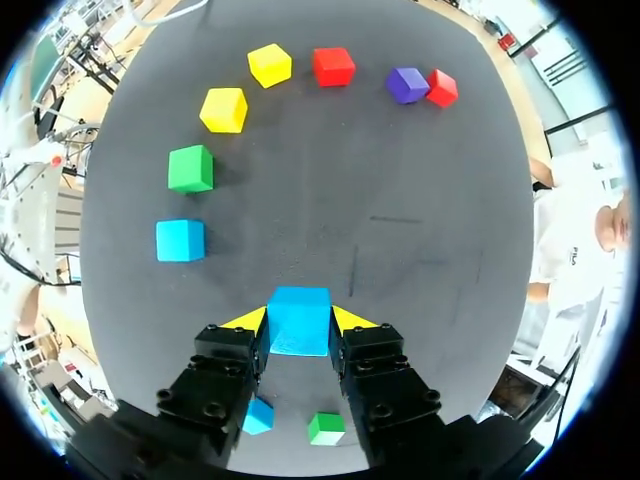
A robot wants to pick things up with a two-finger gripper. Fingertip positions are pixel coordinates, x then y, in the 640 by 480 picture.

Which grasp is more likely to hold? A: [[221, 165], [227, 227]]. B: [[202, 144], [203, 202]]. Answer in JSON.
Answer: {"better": "B", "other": "finger_hits_object"}

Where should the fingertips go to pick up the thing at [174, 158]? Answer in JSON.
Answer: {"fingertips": [[201, 139], [204, 209]]}

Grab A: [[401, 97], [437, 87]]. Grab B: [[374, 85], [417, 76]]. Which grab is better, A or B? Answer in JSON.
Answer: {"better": "B", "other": "blocked"}

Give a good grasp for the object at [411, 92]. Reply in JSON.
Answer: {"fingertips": [[382, 69], [426, 109]]}

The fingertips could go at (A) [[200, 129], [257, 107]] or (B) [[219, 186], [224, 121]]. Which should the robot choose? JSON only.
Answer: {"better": "A", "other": "finger_hits_object"}

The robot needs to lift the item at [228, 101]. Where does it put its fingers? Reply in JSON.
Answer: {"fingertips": [[208, 143], [250, 93]]}

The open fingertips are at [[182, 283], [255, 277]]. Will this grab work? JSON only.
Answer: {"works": false, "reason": "misses"}

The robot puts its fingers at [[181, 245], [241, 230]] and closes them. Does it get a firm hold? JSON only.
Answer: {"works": false, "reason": "finger_hits_object"}

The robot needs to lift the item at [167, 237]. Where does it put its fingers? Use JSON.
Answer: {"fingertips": [[156, 245], [221, 234]]}

